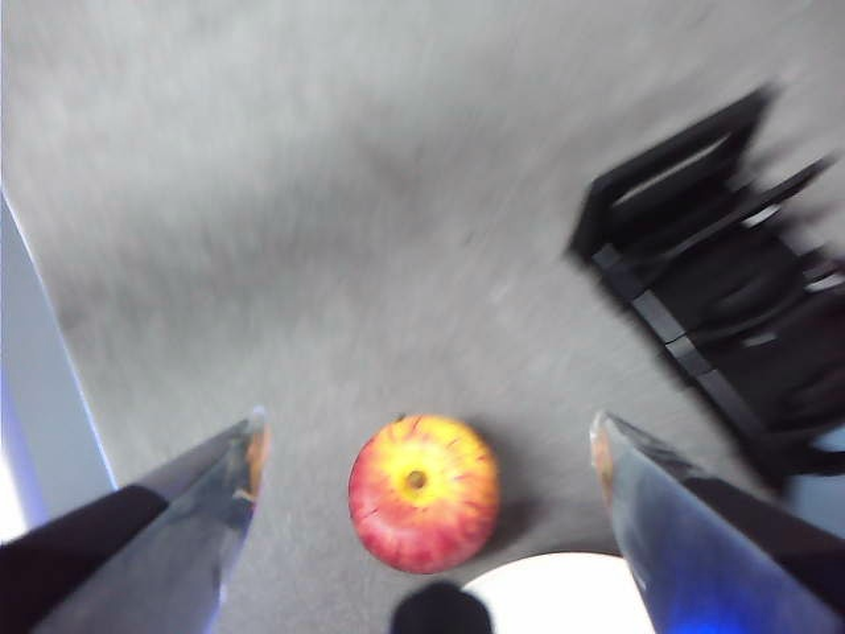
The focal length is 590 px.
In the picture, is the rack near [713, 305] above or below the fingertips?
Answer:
Above.
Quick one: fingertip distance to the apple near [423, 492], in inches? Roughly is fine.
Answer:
approx 5 inches
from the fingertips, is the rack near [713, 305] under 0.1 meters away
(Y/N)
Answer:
N.
